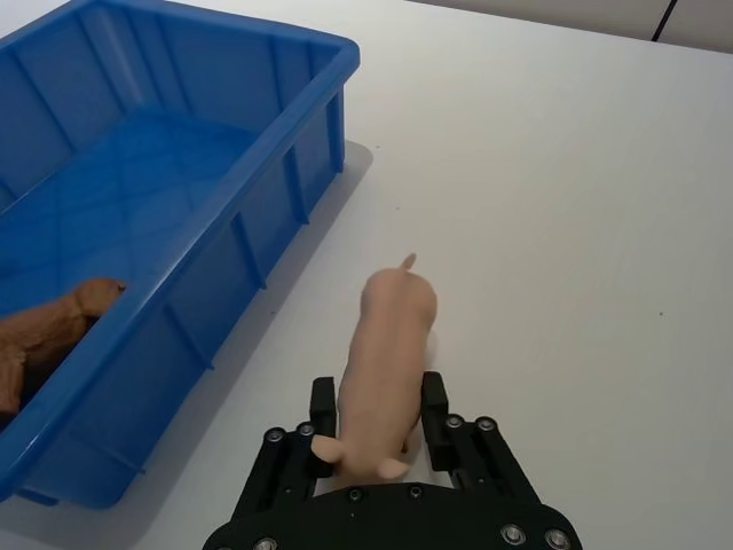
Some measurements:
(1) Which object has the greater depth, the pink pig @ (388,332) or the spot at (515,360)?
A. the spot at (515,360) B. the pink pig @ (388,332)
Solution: A
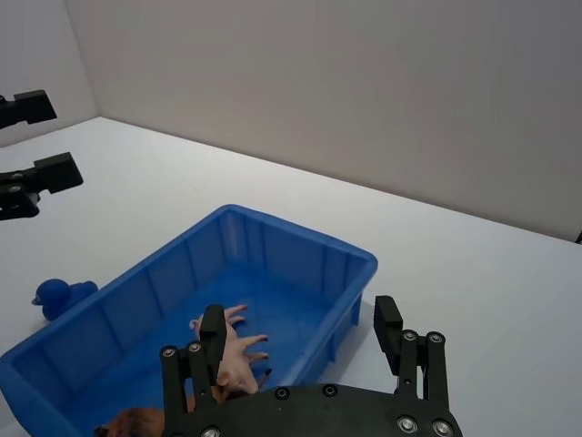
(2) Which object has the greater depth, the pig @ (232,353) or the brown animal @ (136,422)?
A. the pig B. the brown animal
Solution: A
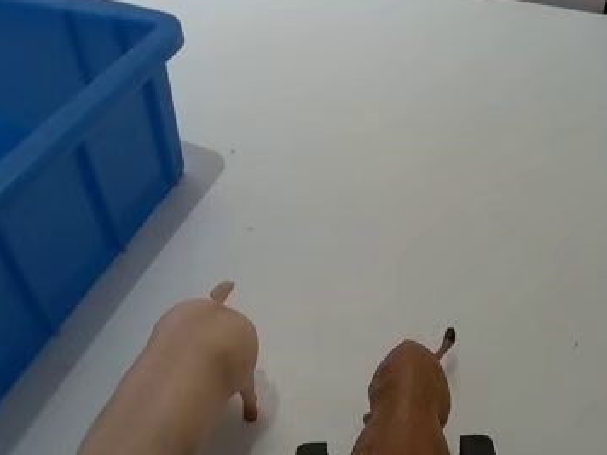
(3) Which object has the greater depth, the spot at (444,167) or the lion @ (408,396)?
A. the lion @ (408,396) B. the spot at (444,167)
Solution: B
